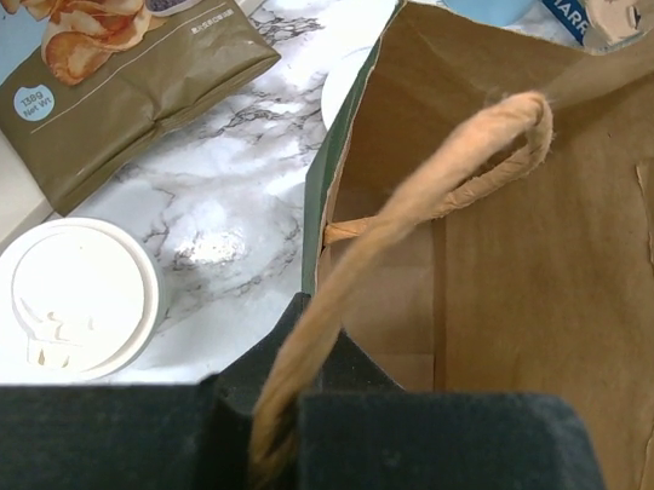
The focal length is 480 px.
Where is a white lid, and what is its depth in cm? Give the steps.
Position in the image: (74, 303)
Opposite edges: (53, 371), (100, 220)
Size in pixels = sqrt((100 - 53)^2 + (371 - 220)^2) = 158 px
True size: about 8.2 cm
Distance = focal length * true size / size in pixels = 480 * 8.2 / 158 = 24.9 cm
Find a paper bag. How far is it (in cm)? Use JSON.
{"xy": [569, 287], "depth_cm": 21.2}
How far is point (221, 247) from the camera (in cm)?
37.7
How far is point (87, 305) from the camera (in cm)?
24.8
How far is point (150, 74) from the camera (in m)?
0.33
